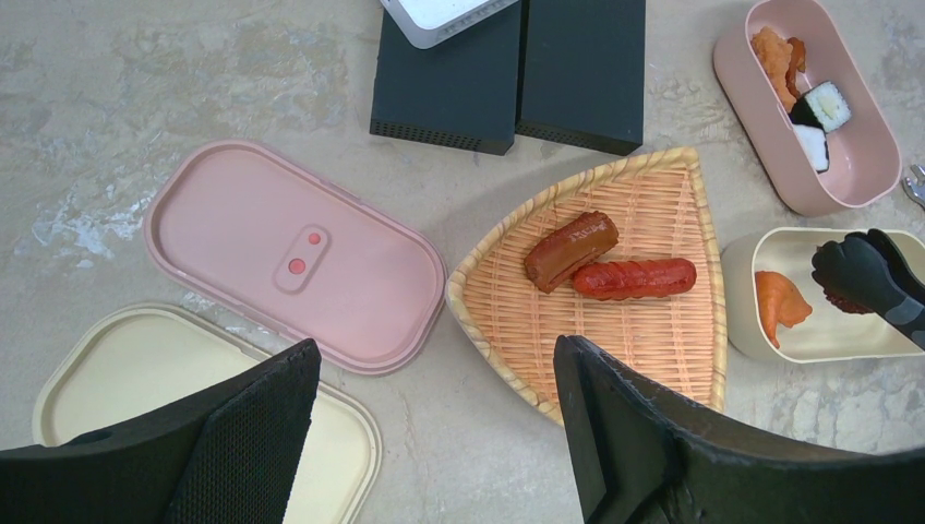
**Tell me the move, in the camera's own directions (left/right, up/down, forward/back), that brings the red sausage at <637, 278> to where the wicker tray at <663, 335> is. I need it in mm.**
29 mm to the right, then 43 mm down, then 24 mm forward.

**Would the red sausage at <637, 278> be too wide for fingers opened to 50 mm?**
No.

